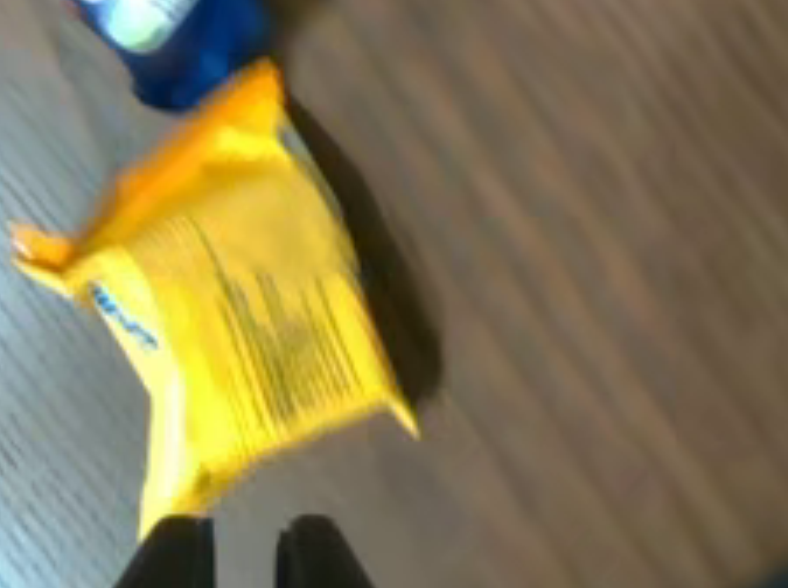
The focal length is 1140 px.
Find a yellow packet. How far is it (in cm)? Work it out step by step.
Pixel: (208, 264)
Edges: (146, 161), (270, 454)
Size in pixels = √((270 - 146)² + (454 - 161)²) = 318 px
True size ≈ 6.1 cm
Depth = focal length × true size / size in pixels = 1140 × 6.1 / 318 = 21.9 cm
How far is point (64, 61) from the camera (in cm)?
24.4
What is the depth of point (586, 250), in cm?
23.7
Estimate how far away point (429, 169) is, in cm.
23.9
